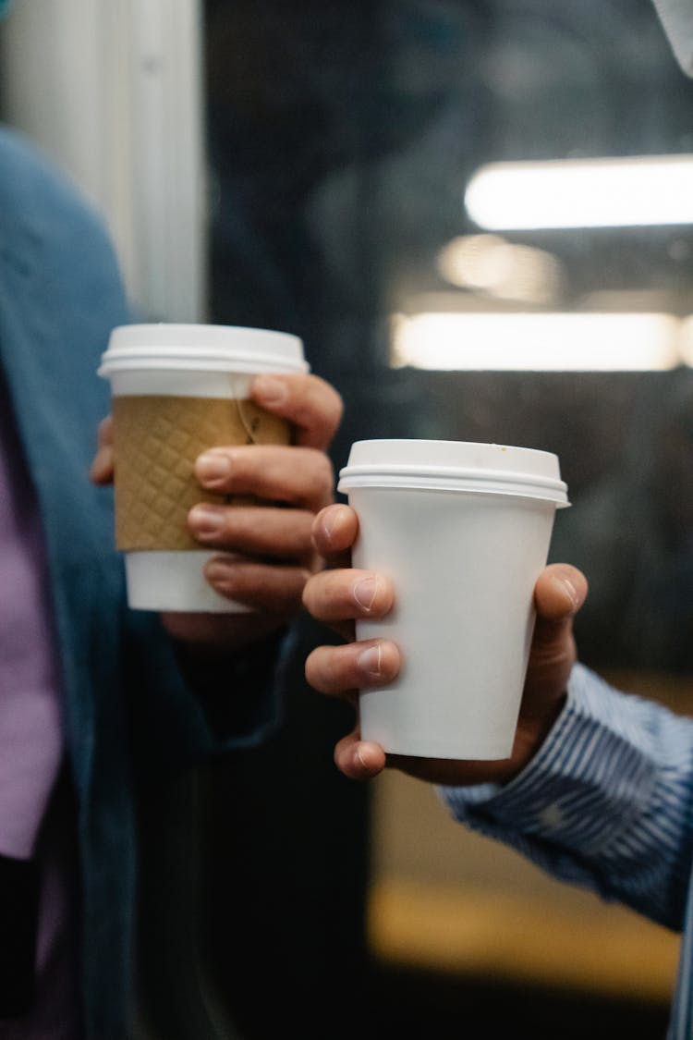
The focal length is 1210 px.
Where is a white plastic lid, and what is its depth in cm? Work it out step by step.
Position in the image: (454, 469)
Edges: (348, 460), (560, 477)
Apparent size = √((560 − 348)² + (477 − 460)²) = 213 px
Physical size ≈ 7.9 cm
Depth = focal length × physical size / apparent size = 1210 × 7.9 / 213 = 44.9 cm
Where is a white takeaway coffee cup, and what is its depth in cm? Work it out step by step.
Position in the image: (453, 587)
Edges: (450, 755), (453, 443)
Apparent size = √((453 − 450)² + (755 − 443)²) = 312 px
Physical size ≈ 11.8 cm
Depth = focal length × physical size / apparent size = 1210 × 11.8 / 312 = 45.8 cm
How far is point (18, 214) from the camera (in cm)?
67.6
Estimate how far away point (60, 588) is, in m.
0.618
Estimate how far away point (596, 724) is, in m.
0.562
